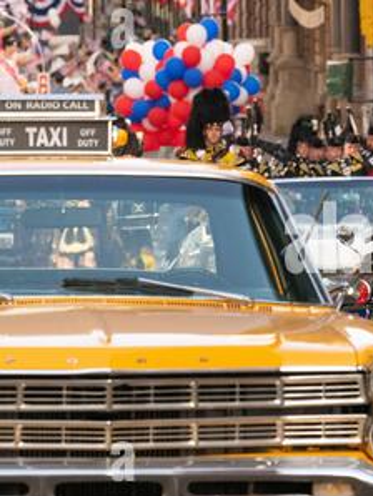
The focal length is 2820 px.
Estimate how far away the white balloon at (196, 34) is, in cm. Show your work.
Opposite edges: (197, 23), (197, 45)
Physical size ≈ 28.8 cm
Apparent size = 45 - 23 = 22 px
Distance from the camera = focal length * physical size / apparent size = 2820 * 28.8 / 22 = 3691.6 cm
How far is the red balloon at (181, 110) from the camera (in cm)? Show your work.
Opposite edges: (182, 99), (182, 124)
Physical size ≈ 30.6 cm
Apparent size = 124 - 99 = 25 px
Distance from the camera = focal length * physical size / apparent size = 2820 * 30.6 / 25 = 3451.7 cm
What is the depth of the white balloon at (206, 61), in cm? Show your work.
Opposite edges: (208, 49), (203, 73)
Physical size ≈ 31.7 cm
Apparent size = sqrt((208 - 203)^2 + (73 - 49)^2) = 25 px
Distance from the camera = focal length * physical size / apparent size = 2820 * 31.7 / 25 = 3575.8 cm
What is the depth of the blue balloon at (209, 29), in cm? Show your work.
Opposite edges: (206, 16), (216, 38)
Physical size ≈ 31.2 cm
Apparent size = sqrt((216 - 206)^2 + (38 - 16)^2) = 24 px
Distance from the camera = focal length * physical size / apparent size = 2820 * 31.2 / 24 = 3666.0 cm
